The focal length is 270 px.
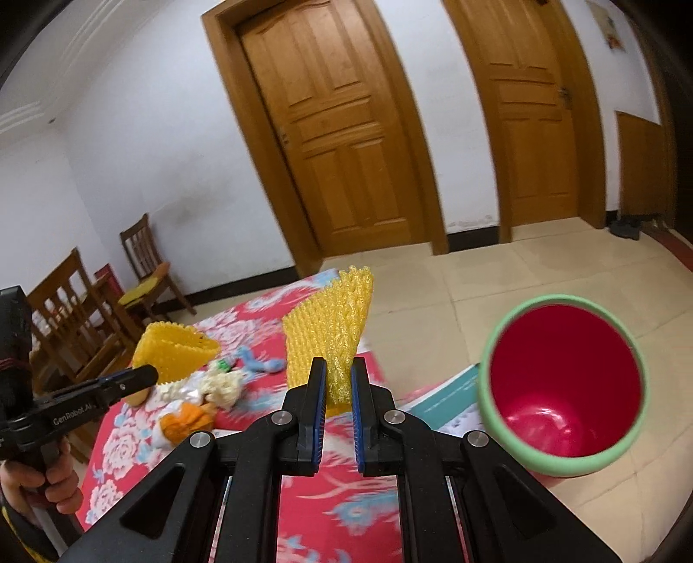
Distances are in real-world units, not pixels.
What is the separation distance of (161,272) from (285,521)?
1.93 m

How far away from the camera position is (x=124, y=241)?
162.3cm

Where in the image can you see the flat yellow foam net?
(334, 328)

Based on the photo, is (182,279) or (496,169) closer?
(496,169)

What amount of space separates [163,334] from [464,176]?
5.007ft

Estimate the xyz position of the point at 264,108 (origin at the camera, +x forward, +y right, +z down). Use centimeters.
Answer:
(137.7, -49.4, -122.2)

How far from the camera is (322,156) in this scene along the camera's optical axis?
1.57 metres

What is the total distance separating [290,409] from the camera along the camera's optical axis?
0.277ft

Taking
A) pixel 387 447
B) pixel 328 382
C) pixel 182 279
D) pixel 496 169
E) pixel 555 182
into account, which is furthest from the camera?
pixel 182 279

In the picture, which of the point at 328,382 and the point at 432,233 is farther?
the point at 432,233

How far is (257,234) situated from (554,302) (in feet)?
5.49

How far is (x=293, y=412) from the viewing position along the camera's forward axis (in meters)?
0.08

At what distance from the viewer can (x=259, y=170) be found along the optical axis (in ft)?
4.62

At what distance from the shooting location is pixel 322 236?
190.3 cm

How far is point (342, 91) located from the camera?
126.9 cm

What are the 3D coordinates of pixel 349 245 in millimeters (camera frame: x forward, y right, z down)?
(1894, 66, -363)

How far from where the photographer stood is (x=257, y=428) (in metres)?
0.07

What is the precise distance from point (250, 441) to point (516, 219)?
79.23 inches
